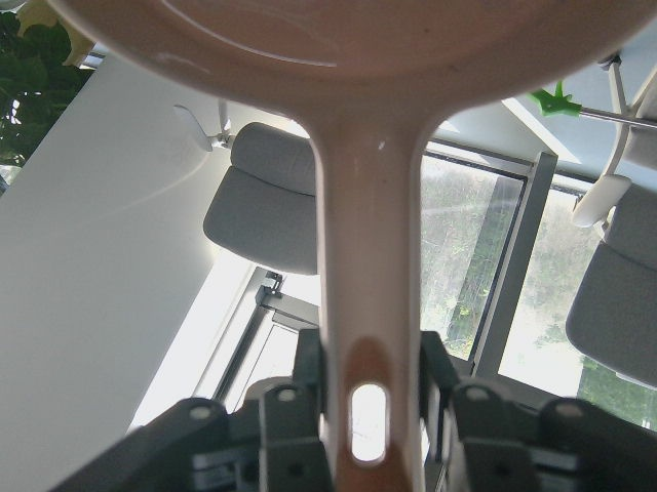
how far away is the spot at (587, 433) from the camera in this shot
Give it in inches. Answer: About 3.6 inches
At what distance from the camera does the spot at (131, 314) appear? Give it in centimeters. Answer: About 144.2 centimeters
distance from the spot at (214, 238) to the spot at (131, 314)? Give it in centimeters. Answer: About 35.1 centimeters
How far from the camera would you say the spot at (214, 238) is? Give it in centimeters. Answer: About 139.5 centimeters
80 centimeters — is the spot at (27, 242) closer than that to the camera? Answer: Nope
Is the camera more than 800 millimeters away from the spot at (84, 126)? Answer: Yep
